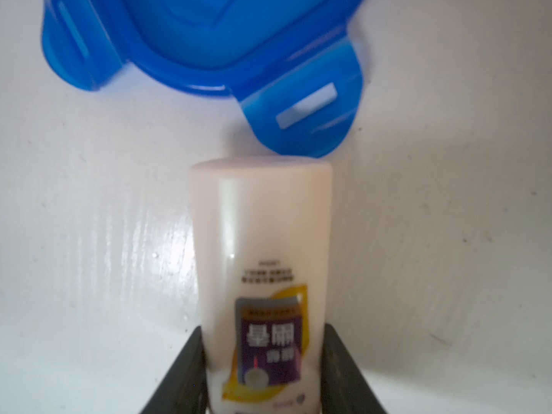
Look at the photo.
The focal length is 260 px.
Query: At what distance from the camera does pixel [404, 255] appear (m)?
Result: About 0.096 m
Query: Estimate, in the real 3D scene, the distance from the loose blue lid at pixel [204, 29] to pixel [180, 291]. [m]
Result: About 0.086 m
Query: Depth to pixel [516, 213], please. [m]
Result: About 0.091 m
Query: I'd like the distance from the camera to the loose blue lid at pixel [204, 29]. [m]
Result: About 0.072 m
Query: Along the optical axis, what's the offset from pixel [308, 3] to pixel [180, 291] (m)?
Result: About 0.031 m
Query: Please tell me the depth of pixel [380, 95] as seen from the camera. [m]
Result: About 0.083 m
Query: What distance is pixel [15, 243] from the camera at (m)?
Result: About 0.095 m
Query: Find the distance between pixel [474, 240] and the camera. [m]
Result: About 0.094 m
